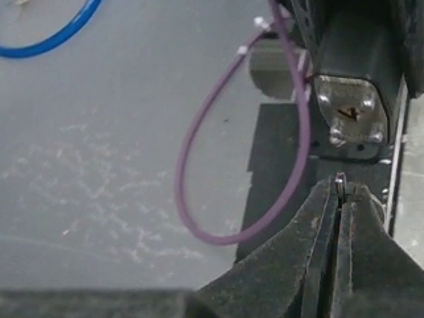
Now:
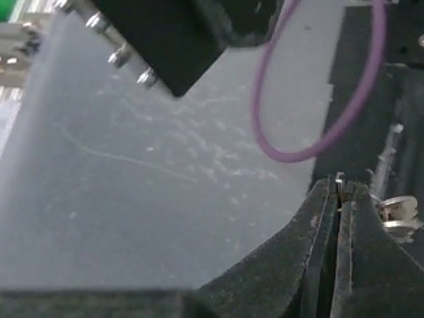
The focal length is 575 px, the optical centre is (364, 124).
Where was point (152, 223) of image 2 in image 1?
hidden
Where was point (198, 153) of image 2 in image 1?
[119, 235]
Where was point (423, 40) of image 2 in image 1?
[332, 134]
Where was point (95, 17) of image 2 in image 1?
moved
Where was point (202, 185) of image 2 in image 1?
[125, 266]
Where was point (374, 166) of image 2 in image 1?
hidden
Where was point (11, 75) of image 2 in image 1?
out of view
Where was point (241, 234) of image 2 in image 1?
hidden
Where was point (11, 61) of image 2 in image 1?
out of view
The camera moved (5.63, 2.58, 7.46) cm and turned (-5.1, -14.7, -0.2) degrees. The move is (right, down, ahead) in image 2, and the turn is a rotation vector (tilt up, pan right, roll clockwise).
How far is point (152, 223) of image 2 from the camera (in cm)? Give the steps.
Same point in image 1: hidden, so can't triangulate
Depth ≈ 46.8 cm
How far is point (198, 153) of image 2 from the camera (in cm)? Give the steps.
Same point in image 1: (119, 235)
Lens distortion: small
With the camera's turn undone = (119, 235) rotated by (5.1, 14.7, 0.2) degrees = (281, 176)
Shift in x = 281 − 198 = 83 px
Pixels from centre = 281 − 364 = -83 px
Depth = (focal length × move right − pixels from centre × move ahead) ÷ shift = (575 × 5.63 − (-83) × 7.46) ÷ 83 = (3237.25 − (-619.18)) ÷ 83 = 3856.43 ÷ 83 = 46.5 cm
